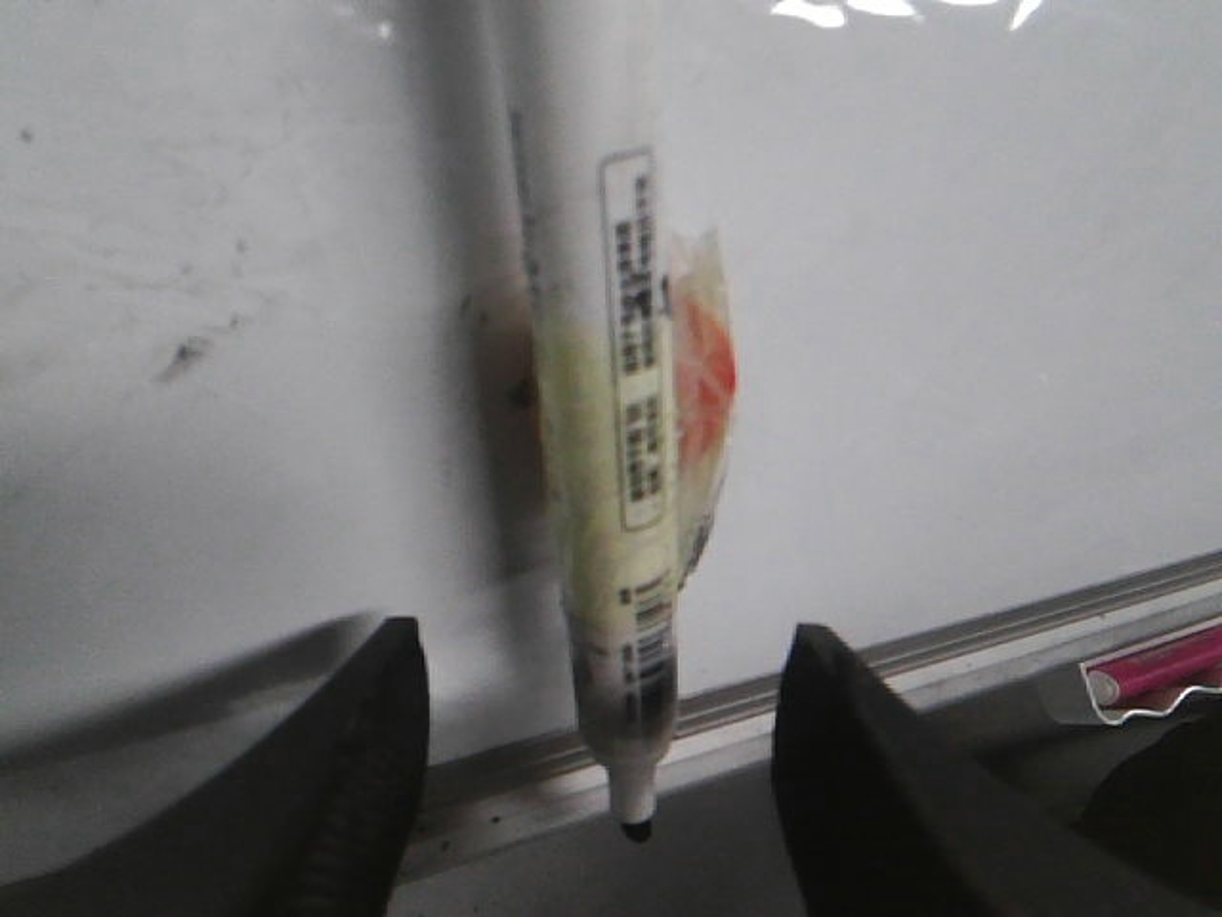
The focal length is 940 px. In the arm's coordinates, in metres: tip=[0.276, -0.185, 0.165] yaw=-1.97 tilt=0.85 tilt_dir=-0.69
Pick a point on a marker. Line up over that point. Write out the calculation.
Marker: at (632, 533)
Going straight down, the gripper lands at: (608, 688)
Gap right in the image ≈ -0.004 m
Gap up in the image ≈ 0.015 m
Image right, in the arm's axes = (cos(yaw), sin(yaw)) = (cos(-1.97), sin(-1.97)) = (-0.389, -0.921)
Image up, in the arm's axes = (-sin(yaw), cos(yaw)) = (0.921, -0.389)
Move = gap right × image right + gap up × image up = -0.004 × (-0.389, -0.921) + 0.015 × (0.921, -0.389) = (0.015, -0.002) m
Target = tip + move = (0.276, -0.185) + (0.015, -0.002) = (0.291, -0.187) m
Length of the move = √(0.015² + (-0.002)²) = 0.015 m
Lined up before the move (within 0.02 m)? 0.015 < 0.02, so yes
